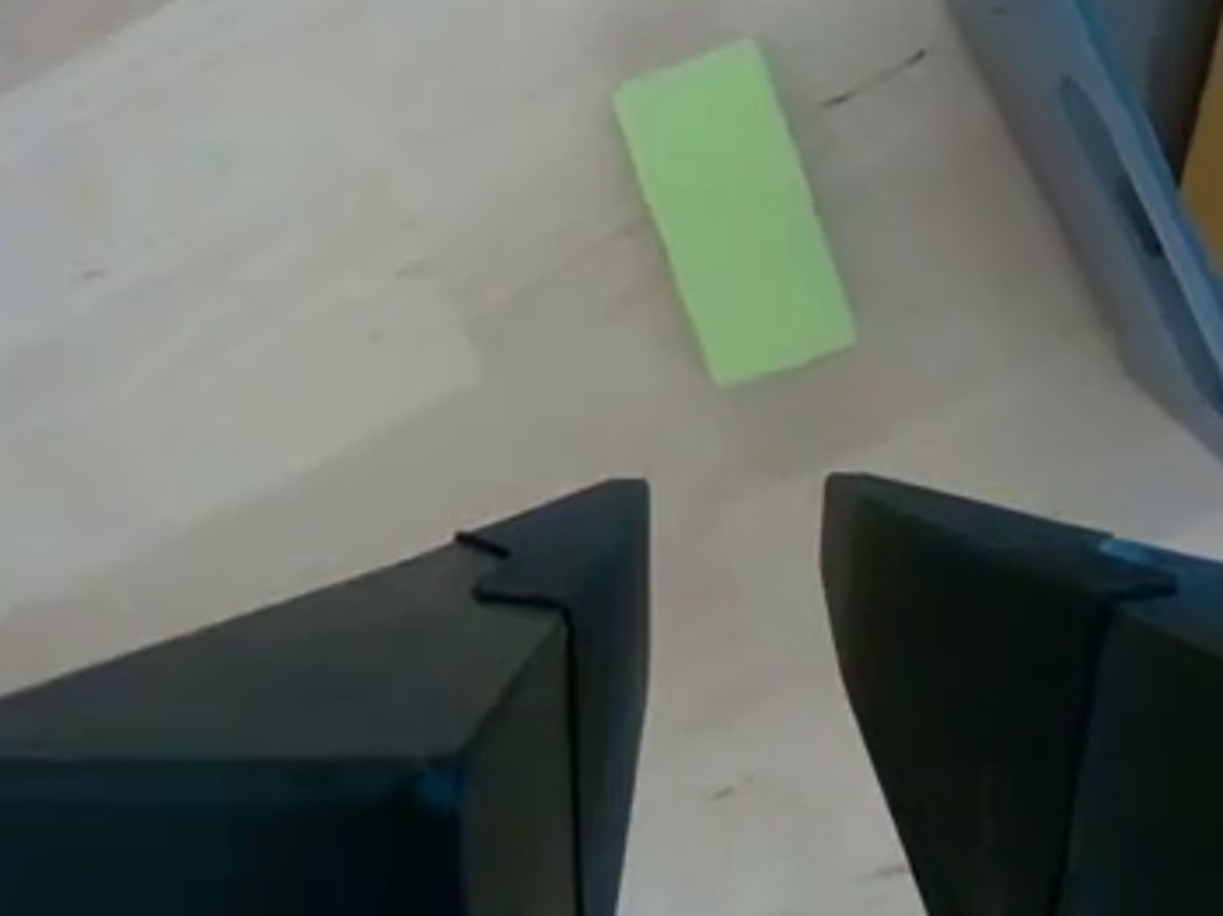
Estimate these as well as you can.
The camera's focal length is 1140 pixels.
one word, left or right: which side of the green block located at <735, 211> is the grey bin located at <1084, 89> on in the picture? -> right
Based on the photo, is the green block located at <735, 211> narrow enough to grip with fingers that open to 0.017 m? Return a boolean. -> False
